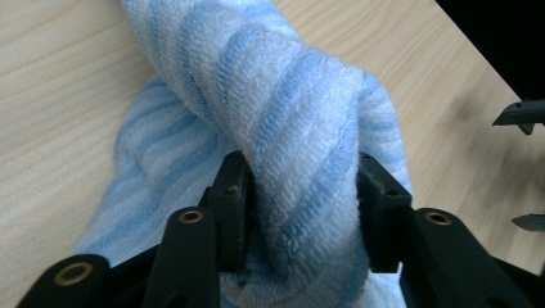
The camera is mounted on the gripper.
How far is the spot at (433, 168) from me, looking through this camera? Answer: 22.2 cm
Depth order question: does the spot at (4, 111) come after the spot at (325, 234) going away from the camera? Answer: yes
is the spot at (359, 32) more distant from the lens than the towel at (283, 128) Answer: yes
Under 18 cm from the camera, the spot at (440, 112)? Answer: no
Where along the depth axis is the spot at (301, 166), counting from the camera? Answer: 8.0 cm
Estimate how far from the lens the spot at (338, 118) is. Answer: 8.3 cm
